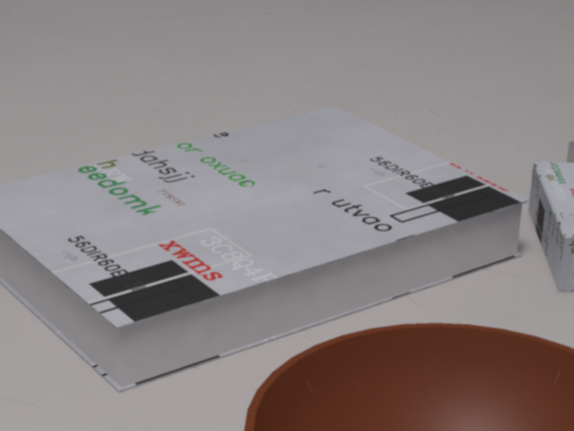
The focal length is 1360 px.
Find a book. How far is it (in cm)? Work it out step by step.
Pixel: (241, 240)
Opposite edges: (16, 298), (499, 186)
Size in the image = √((499 − 16)² + (298 − 186)²) = 496 px
Physical size ≈ 22.8 cm
Distance from the camera = focal length × physical size / size in the image = 1360 × 22.8 / 496 = 62.5 cm
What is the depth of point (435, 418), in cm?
49.3
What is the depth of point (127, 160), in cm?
66.0
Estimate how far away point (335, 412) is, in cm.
48.1
